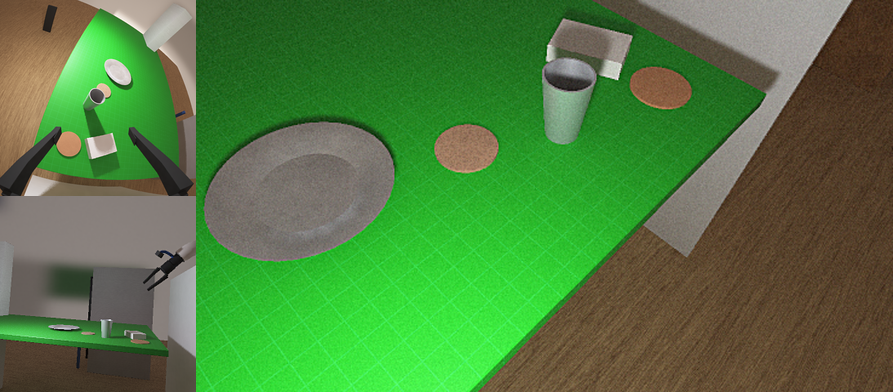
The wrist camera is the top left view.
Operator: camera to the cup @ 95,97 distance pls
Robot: 0.494 m
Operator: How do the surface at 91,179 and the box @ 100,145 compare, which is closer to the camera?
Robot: The box @ 100,145
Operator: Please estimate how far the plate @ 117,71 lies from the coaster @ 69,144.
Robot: 0.532 m
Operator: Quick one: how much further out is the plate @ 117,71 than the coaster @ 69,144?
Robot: 0.328 m
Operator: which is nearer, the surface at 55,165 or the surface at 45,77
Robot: The surface at 55,165
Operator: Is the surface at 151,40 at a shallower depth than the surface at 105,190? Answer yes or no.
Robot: No
